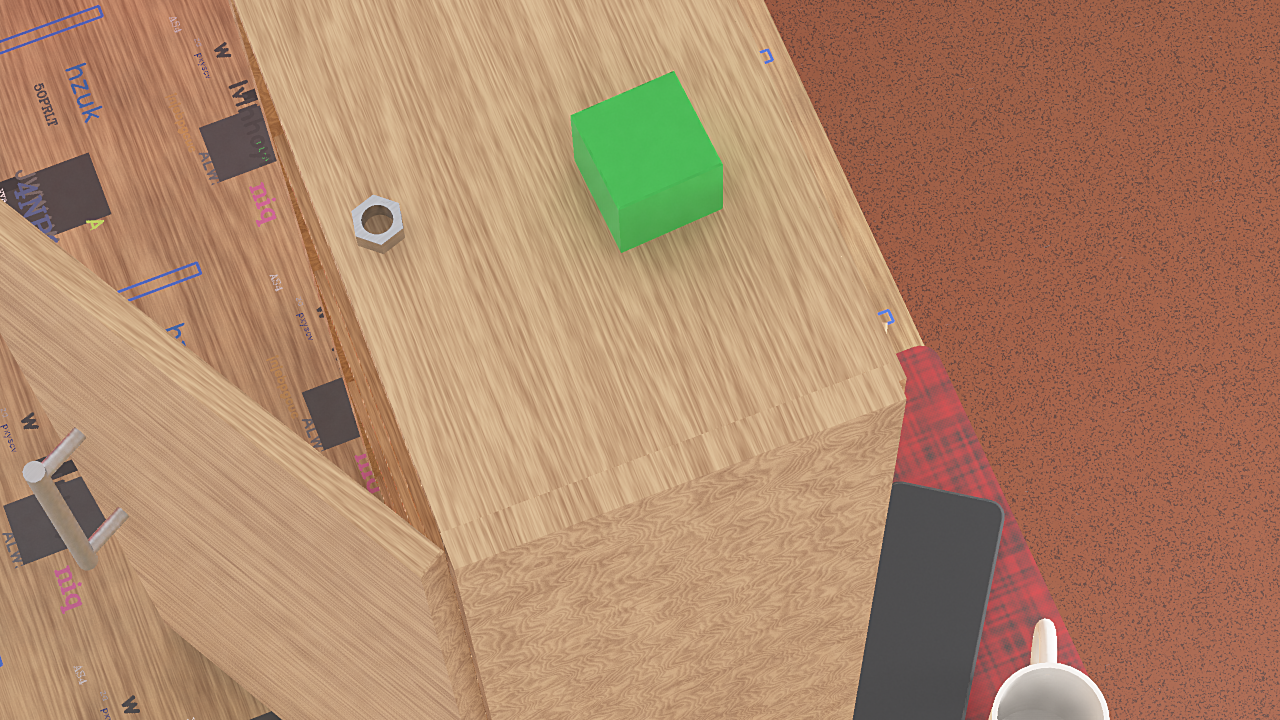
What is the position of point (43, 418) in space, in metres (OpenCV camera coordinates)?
(-0.368, 0.036, 2.003)

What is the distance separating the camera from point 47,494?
5.165 feet

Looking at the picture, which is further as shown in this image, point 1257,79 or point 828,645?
point 1257,79

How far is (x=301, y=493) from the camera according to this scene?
1290 mm

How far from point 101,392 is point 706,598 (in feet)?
0.925

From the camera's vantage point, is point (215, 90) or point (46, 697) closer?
point (46, 697)

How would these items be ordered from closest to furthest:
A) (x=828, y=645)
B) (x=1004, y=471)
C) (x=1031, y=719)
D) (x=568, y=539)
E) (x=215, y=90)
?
(x=568, y=539)
(x=828, y=645)
(x=1031, y=719)
(x=215, y=90)
(x=1004, y=471)

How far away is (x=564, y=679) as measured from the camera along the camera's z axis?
1461mm

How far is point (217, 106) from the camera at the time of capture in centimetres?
207.6

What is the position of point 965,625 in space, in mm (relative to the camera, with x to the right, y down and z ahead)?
(194, 158, 1937)

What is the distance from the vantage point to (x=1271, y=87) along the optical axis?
3019mm

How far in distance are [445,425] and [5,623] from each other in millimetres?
757

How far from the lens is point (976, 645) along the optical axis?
1932mm

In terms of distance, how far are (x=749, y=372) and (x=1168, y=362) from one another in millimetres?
1697

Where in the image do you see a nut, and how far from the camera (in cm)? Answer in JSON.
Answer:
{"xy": [372, 210], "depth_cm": 130.5}

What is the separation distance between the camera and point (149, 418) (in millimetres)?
1400

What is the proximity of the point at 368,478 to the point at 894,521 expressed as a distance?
321 mm

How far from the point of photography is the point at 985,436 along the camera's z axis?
290.4 cm
